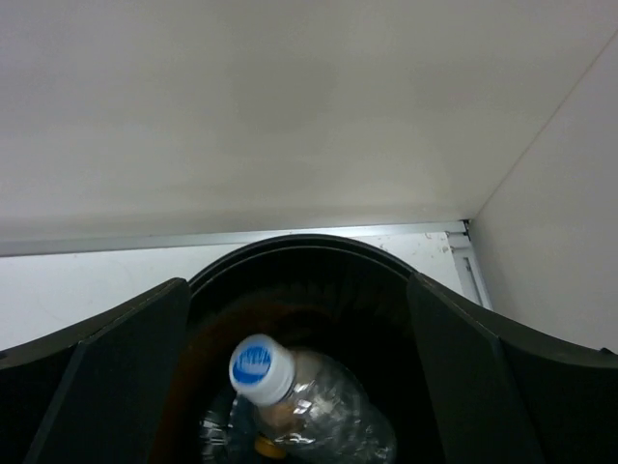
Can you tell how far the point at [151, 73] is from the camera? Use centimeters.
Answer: 37.1 cm
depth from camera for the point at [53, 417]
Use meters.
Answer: 0.072 m
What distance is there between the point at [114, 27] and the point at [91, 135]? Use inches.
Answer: 5.7 in
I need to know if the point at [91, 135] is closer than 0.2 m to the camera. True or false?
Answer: False
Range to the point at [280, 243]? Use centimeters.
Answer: 29.8 cm
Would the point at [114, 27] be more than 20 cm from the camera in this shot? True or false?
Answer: True
